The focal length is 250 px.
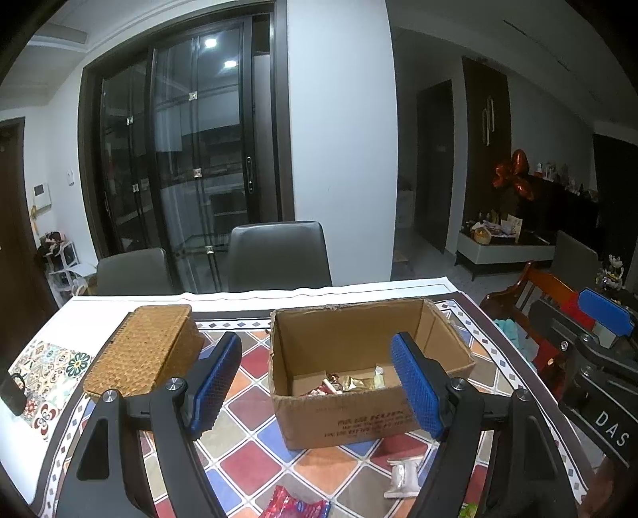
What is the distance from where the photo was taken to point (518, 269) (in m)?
2.08

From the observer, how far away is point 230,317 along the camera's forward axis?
572 mm

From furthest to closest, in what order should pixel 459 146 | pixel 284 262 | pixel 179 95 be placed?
pixel 459 146 > pixel 179 95 > pixel 284 262

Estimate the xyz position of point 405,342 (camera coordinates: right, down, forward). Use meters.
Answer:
(0.040, 0.032, 0.102)

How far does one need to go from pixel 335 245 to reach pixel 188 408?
4.574 ft

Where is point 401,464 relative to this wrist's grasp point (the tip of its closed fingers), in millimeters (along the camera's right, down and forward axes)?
(108, 209, 93)

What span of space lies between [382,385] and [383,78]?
143.5cm

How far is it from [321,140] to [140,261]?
1031 millimetres

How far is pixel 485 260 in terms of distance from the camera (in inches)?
76.24

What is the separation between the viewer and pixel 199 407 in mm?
65

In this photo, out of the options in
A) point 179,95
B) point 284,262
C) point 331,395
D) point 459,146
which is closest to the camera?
point 331,395

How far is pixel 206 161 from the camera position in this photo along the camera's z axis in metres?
1.27

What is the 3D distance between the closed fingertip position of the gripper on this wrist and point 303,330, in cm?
22.7

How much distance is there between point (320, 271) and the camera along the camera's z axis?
36.51 inches

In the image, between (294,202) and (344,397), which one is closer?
(344,397)

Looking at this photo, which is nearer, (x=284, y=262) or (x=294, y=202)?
(x=284, y=262)

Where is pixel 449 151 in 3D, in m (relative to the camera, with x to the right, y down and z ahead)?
(1.508, -1.347, 2.224)

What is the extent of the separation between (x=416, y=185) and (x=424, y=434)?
356.0 cm

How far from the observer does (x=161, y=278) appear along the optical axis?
29.16 inches

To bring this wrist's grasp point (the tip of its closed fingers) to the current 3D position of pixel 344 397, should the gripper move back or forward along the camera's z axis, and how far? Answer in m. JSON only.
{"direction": "forward", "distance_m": 0.081}

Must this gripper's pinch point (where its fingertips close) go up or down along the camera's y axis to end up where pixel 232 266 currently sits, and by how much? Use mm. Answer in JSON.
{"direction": "up", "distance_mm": 52}

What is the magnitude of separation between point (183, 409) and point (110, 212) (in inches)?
80.99

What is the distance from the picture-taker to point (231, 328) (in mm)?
532

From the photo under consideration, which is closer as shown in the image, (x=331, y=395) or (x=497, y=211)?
(x=331, y=395)

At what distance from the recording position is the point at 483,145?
179.1 centimetres

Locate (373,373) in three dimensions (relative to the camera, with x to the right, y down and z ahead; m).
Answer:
(0.100, 0.179, 0.393)

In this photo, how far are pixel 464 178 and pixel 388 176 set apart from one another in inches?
55.57
